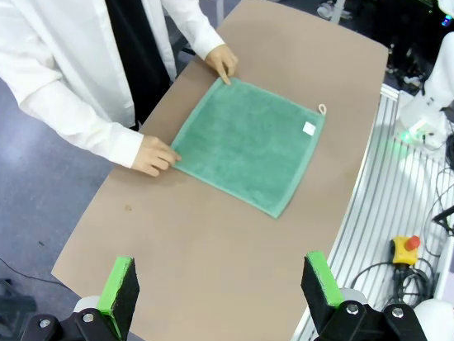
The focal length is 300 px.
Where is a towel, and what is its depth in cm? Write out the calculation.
Location: (248, 141)
Opposite edges: (192, 112), (304, 169)
Span in pixels = √((304 - 192)² + (169 - 112)²) = 126 px
True span ≈ 34.8 cm
Distance from the camera = focal length × true span / span in pixels = 300 × 34.8 / 126 = 82.9 cm
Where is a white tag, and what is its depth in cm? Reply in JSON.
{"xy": [309, 128], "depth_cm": 80.5}
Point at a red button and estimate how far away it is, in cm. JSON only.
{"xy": [413, 243], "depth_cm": 71.2}
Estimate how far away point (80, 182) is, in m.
1.744
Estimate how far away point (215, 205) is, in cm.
73.1
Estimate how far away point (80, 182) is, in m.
1.747
